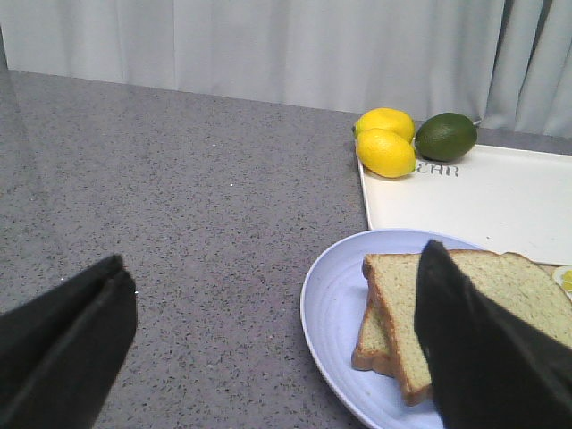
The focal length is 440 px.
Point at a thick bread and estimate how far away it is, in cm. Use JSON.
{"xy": [370, 355], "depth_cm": 31.6}
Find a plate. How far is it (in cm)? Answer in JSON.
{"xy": [334, 290], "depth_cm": 38.6}
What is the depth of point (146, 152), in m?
0.575
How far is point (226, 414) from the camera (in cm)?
29.2
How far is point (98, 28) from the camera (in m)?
0.721
